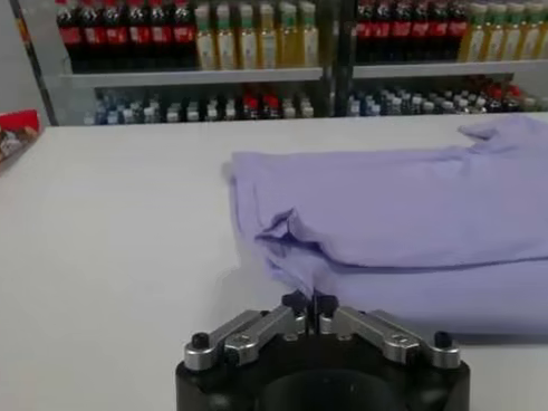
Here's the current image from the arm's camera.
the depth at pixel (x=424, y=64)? 1.32 m
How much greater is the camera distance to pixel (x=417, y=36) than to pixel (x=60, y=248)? 0.98 m
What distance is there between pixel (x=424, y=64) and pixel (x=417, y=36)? 0.10 m
